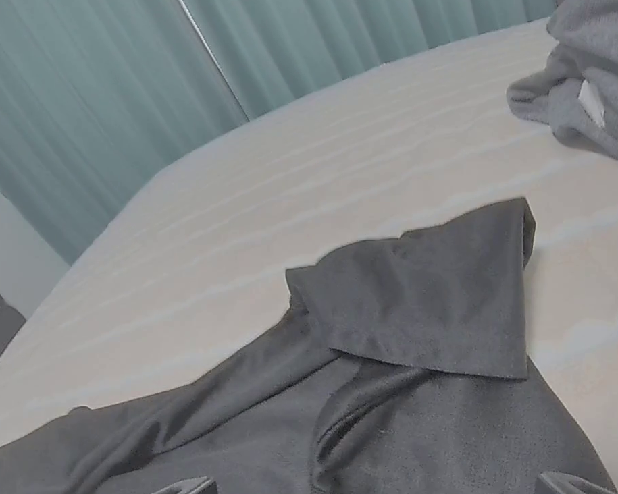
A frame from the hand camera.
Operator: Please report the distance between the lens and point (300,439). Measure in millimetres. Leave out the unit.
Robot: 155
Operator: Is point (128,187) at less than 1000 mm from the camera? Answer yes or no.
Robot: No
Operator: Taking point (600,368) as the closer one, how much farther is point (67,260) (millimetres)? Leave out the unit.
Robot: 2090
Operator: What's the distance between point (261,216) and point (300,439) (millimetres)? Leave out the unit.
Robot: 296
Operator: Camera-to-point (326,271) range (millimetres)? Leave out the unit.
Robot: 197
